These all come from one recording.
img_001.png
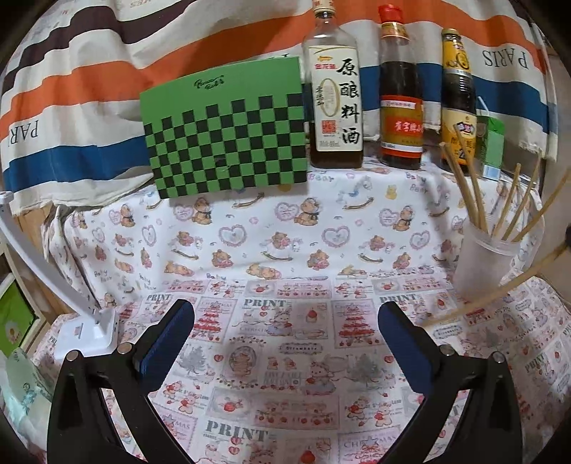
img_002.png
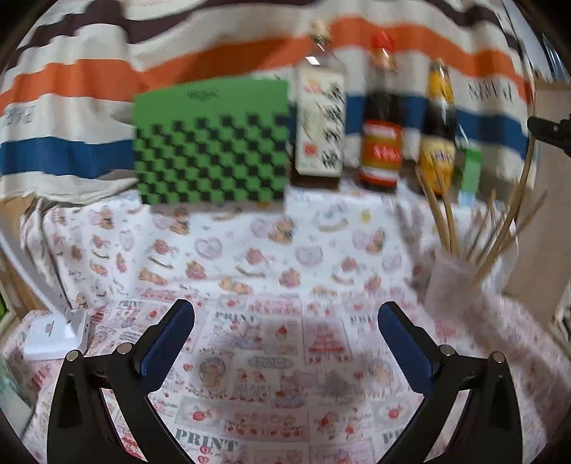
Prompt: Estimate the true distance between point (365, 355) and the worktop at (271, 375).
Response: Approximately 10.6 cm.

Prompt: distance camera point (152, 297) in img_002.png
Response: Approximately 27.8 cm.

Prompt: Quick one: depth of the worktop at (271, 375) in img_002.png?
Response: Approximately 18.7 cm.

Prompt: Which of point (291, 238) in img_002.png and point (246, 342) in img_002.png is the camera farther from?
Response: Point (291, 238) in img_002.png.

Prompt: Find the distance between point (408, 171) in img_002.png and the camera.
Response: Approximately 34.1 cm.

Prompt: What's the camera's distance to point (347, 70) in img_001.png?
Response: Approximately 19.5 cm.

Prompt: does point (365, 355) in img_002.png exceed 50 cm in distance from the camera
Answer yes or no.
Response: No.

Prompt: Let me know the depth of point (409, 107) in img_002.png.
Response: Approximately 26.1 cm.

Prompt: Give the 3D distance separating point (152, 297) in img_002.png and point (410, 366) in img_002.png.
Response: Approximately 32.8 cm.

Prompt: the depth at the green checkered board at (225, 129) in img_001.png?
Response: Approximately 19.0 cm.

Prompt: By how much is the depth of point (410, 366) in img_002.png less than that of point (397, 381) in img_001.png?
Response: 8.7 cm.

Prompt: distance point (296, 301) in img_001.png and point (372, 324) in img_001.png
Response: Approximately 9.9 cm.

